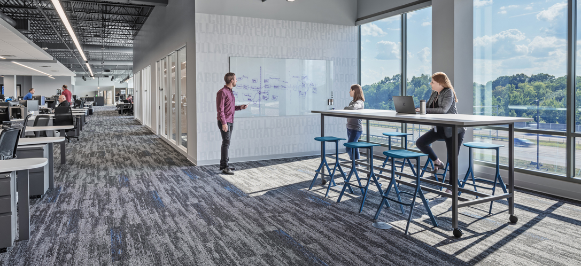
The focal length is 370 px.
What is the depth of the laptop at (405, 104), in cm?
403.9
